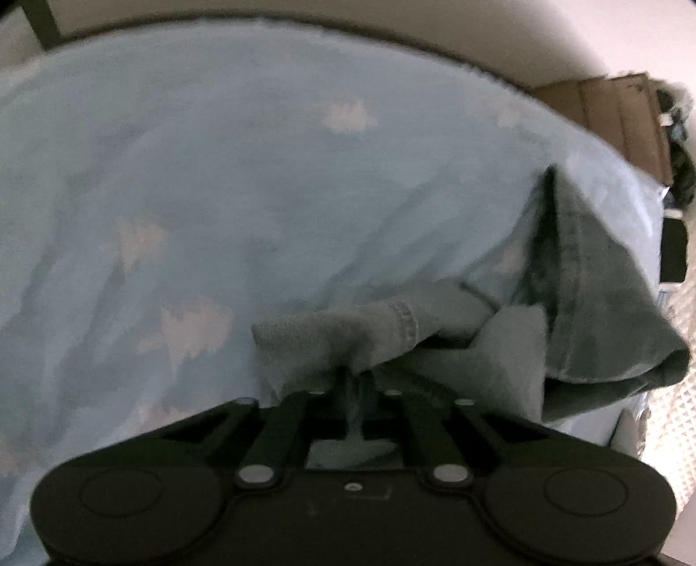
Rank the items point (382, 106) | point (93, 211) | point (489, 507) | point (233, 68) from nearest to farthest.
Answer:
point (489, 507) → point (93, 211) → point (233, 68) → point (382, 106)

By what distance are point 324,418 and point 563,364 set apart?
20.2 centimetres

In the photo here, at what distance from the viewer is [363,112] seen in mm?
193

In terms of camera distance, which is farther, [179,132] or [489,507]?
[179,132]

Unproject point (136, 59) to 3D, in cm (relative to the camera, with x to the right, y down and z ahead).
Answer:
(-12.2, -13.0, 12.6)

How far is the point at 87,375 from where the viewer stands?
13.0 centimetres

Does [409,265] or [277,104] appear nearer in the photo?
[277,104]

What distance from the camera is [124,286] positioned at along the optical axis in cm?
13.9

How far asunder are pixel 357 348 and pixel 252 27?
0.202 m

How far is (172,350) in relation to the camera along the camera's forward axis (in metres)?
0.152

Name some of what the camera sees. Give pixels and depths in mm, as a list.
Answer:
- bed sheet (213, 195): 159 mm

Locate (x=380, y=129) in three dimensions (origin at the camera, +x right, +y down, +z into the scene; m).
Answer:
(0.021, -0.101, 0.199)

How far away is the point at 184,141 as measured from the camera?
0.485 ft

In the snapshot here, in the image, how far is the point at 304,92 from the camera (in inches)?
6.87

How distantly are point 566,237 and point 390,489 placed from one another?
26.8 centimetres

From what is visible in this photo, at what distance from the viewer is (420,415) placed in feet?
0.285

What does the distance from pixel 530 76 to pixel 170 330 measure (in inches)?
50.91

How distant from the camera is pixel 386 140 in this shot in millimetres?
202
